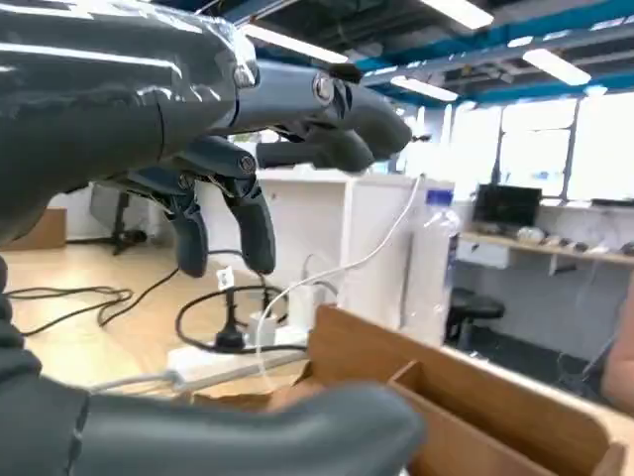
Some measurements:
Along the viewing axis, the surface at [397, 264] lies beyond the surface at [447, 446] by 352 mm.
In this photo, of the surface at [451, 227] and the surface at [206, 388], the one closer to the camera is the surface at [206, 388].
For the surface at [591, 427] versus the surface at [356, 331], closer to the camera is the surface at [591, 427].
Looking through the camera, the surface at [412, 215] is about 547 mm away.
The segment joining the surface at [397, 264] and the surface at [356, 331] has a length of 282 mm.
The vector from the surface at [412, 215] to the surface at [451, 227] has a length of 49 mm.
